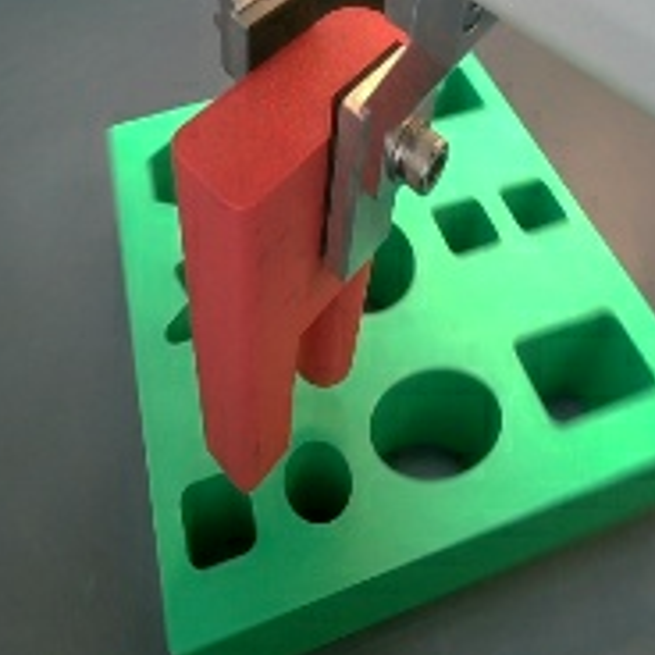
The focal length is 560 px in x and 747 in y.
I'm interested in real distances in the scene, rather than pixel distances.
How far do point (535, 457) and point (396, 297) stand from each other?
105mm

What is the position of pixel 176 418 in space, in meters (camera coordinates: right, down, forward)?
(-0.064, 0.029, 0.232)

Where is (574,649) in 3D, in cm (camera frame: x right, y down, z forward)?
(10.5, 10.3, 24.8)

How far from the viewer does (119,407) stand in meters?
0.290

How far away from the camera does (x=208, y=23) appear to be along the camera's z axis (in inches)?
18.52

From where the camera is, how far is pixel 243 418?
0.524 feet

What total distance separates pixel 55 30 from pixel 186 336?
1.053 feet

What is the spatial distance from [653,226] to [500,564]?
0.220m

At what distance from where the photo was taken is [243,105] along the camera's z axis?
12.4cm

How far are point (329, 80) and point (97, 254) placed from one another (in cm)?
25.7

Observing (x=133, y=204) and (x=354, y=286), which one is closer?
(x=354, y=286)

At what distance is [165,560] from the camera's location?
0.670 feet

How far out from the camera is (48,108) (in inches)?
16.09

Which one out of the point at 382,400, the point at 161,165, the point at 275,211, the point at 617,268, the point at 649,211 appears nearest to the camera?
the point at 275,211

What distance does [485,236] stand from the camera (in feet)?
0.997

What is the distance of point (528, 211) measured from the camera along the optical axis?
32.3 cm

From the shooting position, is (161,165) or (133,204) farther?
(161,165)

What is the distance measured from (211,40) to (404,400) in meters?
0.315

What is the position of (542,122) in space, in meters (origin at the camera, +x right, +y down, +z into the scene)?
(0.156, -0.113, 0.420)

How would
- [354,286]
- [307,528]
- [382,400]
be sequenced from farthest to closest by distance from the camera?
[382,400], [307,528], [354,286]

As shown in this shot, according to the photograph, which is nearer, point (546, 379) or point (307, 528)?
point (307, 528)

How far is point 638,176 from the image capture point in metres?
0.396

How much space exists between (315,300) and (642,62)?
98 mm
